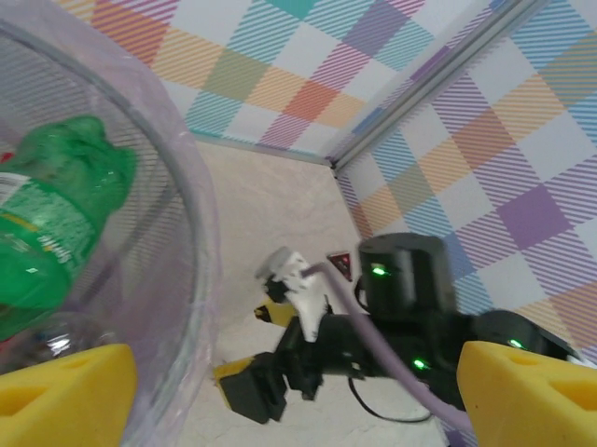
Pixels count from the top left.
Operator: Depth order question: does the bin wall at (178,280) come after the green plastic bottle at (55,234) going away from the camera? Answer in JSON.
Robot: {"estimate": true}
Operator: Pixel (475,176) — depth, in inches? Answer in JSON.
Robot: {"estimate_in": 28.0}
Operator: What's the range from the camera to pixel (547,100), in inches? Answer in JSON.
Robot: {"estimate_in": 24.6}
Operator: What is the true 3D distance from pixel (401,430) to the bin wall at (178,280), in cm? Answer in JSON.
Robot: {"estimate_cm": 56.7}
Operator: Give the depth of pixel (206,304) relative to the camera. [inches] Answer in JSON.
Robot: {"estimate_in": 7.2}
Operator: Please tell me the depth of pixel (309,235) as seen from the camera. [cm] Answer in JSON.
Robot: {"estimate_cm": 71.1}
